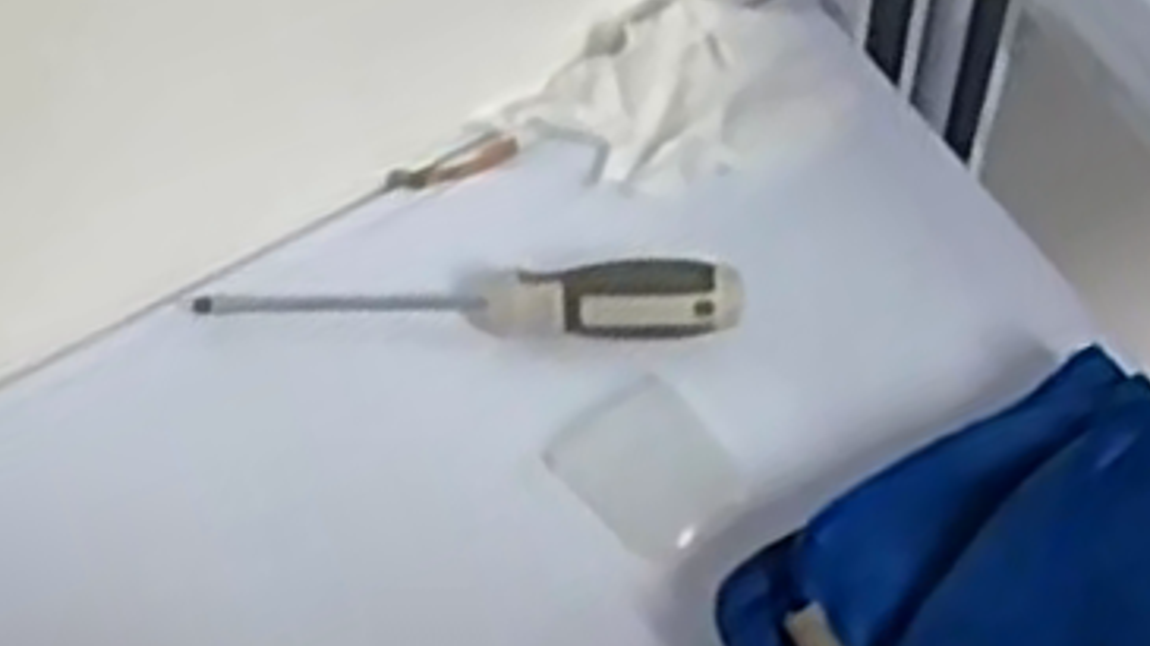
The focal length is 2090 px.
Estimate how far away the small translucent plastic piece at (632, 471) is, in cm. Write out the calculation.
Edge pixels: (589, 406), (697, 543)
Physical size across the line of sight ≈ 5.9 cm
Size in pixels = √((697 − 589)² + (543 − 406)²) = 174 px
Depth = focal length × physical size / size in pixels = 2090 × 5.9 / 174 = 70.9 cm
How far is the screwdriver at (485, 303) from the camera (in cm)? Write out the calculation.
Edge pixels: (191, 299), (741, 299)
Physical size across the line of sight ≈ 19.1 cm
Size in pixels = 741 − 191 = 550 px
Depth = focal length × physical size / size in pixels = 2090 × 19.1 / 550 = 72.6 cm
